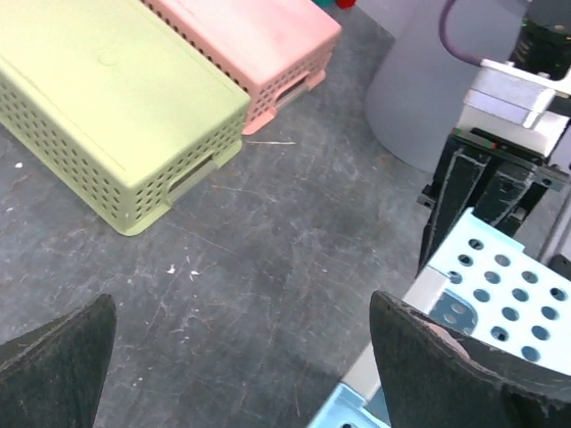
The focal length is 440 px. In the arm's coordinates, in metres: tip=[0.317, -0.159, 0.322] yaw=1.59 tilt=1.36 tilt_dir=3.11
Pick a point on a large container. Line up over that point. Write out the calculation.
Large container: pixel (116, 102)
Spot straight below the gripper: (166, 409)
Gap right in the picture ≈ -0.080 m
Gap up in the picture ≈ 0.284 m
Picture right, in the arm's axes = (cos(yaw), sin(yaw)) = (cos(1.59), sin(1.59)) = (-0.019, 1.000)
Picture up, in the arm's axes = (-sin(yaw), cos(yaw)) = (-1.000, -0.019)
Move = gap right × picture right + gap up × picture up = -0.080 × (-0.019, 1.000) + 0.284 × (-1.000, -0.019) = (-0.282, -0.085) m
Target = tip + move = (0.317, -0.159) + (-0.282, -0.085) = (0.035, -0.244) m
Length of the move = √((-0.282)² + (-0.085)²) = 0.295 m
Already lined up (within 0.02 m)? 0.295 ≥ 0.02, so no
